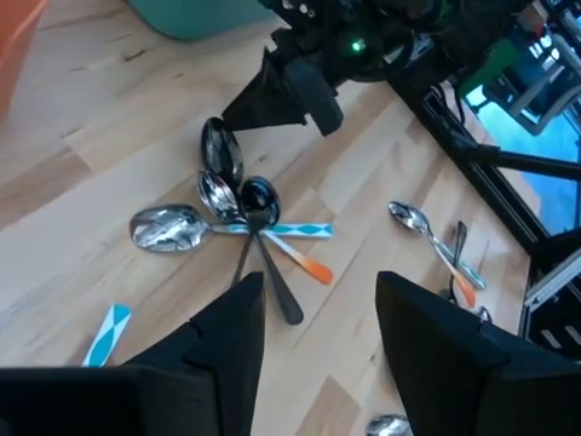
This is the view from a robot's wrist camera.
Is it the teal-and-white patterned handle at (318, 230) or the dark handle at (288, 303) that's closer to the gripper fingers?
dark handle
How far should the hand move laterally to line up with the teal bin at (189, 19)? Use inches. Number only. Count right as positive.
-4
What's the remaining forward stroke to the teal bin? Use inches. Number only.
13
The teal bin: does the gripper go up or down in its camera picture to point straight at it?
up
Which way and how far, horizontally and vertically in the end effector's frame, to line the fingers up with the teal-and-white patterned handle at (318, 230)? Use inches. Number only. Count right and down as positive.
(1, 4)
